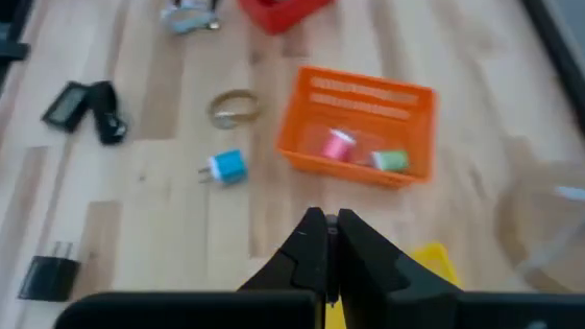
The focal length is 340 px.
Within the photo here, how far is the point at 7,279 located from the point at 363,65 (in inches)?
18.34

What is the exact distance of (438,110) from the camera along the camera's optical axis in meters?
0.418

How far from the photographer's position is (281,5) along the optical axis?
434mm

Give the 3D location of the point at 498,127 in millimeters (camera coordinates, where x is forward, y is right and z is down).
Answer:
(405, 251, -44)

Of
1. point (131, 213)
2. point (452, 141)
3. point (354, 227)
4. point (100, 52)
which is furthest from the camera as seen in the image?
point (100, 52)

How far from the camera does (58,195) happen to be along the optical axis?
37.8cm

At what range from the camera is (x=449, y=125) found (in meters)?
0.408

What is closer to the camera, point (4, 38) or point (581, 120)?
point (581, 120)

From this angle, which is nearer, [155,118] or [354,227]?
[354,227]

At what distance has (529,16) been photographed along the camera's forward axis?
483 millimetres

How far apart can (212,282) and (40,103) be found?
1.061 feet

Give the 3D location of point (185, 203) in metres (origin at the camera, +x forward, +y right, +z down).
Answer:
(0.372, -0.118, 0.042)

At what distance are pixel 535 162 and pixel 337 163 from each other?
0.246 meters

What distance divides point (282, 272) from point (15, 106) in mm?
513

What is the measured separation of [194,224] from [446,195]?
0.277 m

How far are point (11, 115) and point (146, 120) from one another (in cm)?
17.1

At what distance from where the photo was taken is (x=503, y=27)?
47.5 cm

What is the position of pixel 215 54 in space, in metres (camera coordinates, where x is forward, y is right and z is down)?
(0.461, -0.105, -0.149)

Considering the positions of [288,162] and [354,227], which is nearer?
[354,227]

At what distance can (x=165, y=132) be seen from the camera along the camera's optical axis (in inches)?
16.18

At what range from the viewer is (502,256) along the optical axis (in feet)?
1.119

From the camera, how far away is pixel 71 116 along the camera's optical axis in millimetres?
409

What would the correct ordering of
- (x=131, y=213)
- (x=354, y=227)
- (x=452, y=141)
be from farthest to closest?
1. (x=452, y=141)
2. (x=131, y=213)
3. (x=354, y=227)
